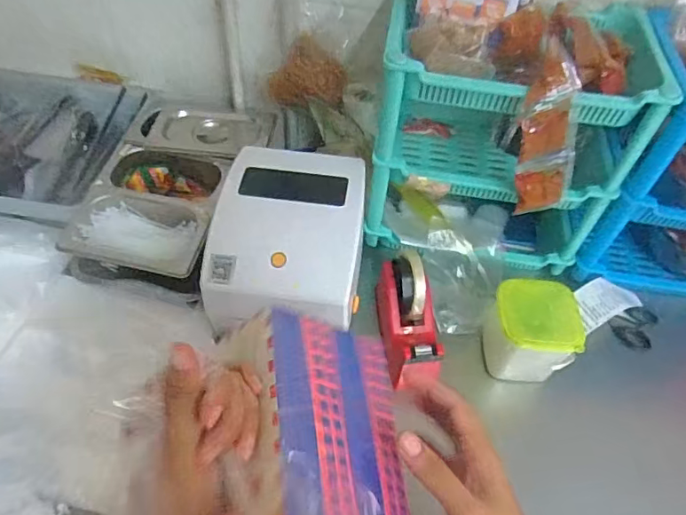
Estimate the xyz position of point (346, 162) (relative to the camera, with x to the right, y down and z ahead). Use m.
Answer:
(0.004, -0.120, 0.656)

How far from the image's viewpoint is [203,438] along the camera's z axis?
0.897 feet

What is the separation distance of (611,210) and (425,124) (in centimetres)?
26.7

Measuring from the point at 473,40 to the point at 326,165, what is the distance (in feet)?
0.72

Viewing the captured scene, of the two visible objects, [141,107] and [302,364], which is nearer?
[302,364]

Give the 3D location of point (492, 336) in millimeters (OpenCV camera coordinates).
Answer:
(199, 106, 692)

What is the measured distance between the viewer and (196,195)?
757mm

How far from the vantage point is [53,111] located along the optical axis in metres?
0.81

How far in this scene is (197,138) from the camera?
76.2 cm

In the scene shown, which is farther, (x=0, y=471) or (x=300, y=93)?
(x=300, y=93)

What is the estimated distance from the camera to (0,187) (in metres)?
0.79

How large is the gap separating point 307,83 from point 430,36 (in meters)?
0.21

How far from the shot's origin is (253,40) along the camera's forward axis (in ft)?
2.41

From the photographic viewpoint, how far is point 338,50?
2.337 feet

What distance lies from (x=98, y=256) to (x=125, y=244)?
37mm

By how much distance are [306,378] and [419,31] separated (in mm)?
415

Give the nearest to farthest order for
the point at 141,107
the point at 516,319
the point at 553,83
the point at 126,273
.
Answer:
the point at 553,83
the point at 516,319
the point at 126,273
the point at 141,107

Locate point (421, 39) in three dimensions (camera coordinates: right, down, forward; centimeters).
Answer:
(8.5, -23.8, 56.8)

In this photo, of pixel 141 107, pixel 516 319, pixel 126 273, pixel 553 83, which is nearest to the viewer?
pixel 553 83

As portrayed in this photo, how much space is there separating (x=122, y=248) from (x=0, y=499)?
0.997 ft

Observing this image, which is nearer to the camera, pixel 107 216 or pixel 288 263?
pixel 288 263

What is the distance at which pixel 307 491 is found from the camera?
11.19 inches

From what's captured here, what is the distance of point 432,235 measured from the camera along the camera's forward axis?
2.390ft
